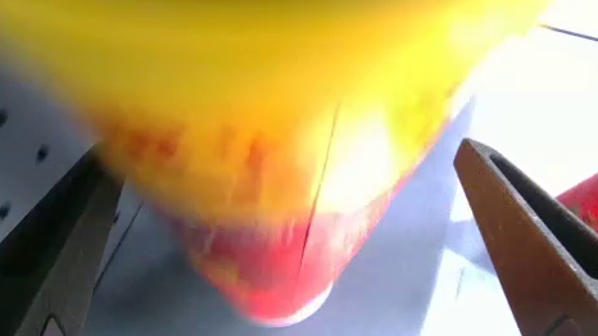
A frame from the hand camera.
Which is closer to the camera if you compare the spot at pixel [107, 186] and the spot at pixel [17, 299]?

The spot at pixel [17, 299].

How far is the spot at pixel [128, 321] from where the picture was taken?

8.0 inches.

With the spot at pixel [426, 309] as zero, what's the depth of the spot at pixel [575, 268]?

-5.4 inches.

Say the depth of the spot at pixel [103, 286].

8.2 inches.

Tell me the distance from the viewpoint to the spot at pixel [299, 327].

8.3 inches.

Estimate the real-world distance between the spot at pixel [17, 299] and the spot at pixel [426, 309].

7.8 inches.

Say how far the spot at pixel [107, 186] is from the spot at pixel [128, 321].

5.1 inches.

